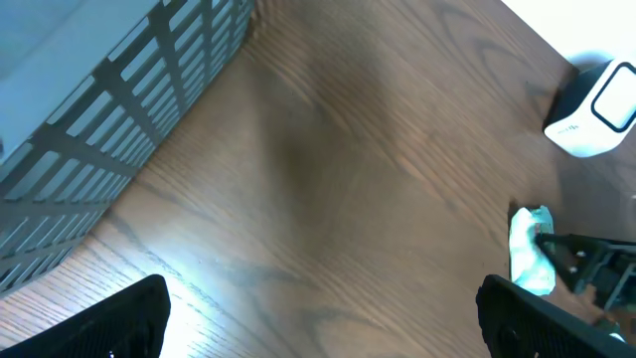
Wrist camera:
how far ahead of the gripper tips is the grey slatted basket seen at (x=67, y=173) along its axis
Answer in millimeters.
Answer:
94 millimeters along the approach axis.
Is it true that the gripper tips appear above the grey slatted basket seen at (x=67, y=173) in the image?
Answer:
No.
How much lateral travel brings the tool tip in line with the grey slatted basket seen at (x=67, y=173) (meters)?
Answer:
Looks like 0.144 meters left.
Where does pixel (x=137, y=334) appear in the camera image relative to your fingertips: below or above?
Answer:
Pixel (x=137, y=334) appears below the fingertips in the camera image.
